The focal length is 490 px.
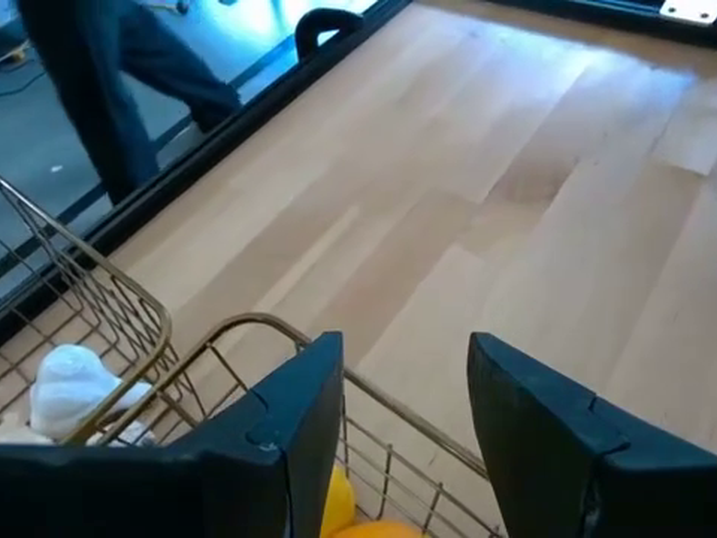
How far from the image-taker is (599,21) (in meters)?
0.557

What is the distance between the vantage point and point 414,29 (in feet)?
1.953

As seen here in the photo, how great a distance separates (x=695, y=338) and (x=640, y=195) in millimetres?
134

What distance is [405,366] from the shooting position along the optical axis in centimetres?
33.3

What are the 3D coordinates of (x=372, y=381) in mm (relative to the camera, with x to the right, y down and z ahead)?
(9, 77, 329)

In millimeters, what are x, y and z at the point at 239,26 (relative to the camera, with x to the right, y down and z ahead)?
(-633, -1293, 2565)

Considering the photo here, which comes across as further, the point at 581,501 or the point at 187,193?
the point at 187,193

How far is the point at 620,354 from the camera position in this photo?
1.058 feet

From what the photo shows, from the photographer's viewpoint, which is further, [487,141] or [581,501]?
[487,141]

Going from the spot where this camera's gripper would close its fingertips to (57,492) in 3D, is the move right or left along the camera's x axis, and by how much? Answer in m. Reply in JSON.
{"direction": "left", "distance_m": 0.031}

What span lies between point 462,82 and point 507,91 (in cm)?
4.8

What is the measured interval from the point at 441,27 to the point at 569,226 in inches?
13.20

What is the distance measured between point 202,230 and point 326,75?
0.813 ft

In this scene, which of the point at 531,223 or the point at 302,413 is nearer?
the point at 302,413

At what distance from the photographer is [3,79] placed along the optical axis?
7.959 ft

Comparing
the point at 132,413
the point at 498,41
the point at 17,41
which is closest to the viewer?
the point at 132,413

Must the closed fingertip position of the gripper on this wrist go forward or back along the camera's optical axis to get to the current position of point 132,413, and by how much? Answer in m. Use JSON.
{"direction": "forward", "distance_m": 0.086}

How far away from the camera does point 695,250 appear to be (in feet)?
1.198

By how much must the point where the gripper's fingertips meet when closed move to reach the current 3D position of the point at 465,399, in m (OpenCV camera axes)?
(0.061, 0.065, 0.205)

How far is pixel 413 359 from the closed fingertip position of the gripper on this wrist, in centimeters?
23.2

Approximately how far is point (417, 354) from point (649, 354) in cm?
15.2

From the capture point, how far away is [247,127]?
0.495m

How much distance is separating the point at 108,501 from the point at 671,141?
0.518m

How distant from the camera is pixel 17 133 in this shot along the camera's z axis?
213.0cm

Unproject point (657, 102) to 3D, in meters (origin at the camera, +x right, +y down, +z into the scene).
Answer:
(0.289, -0.161, 0.470)

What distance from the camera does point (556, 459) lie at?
6.5 centimetres

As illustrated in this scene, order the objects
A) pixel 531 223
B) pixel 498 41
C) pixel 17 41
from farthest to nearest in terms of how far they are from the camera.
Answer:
pixel 17 41 → pixel 498 41 → pixel 531 223
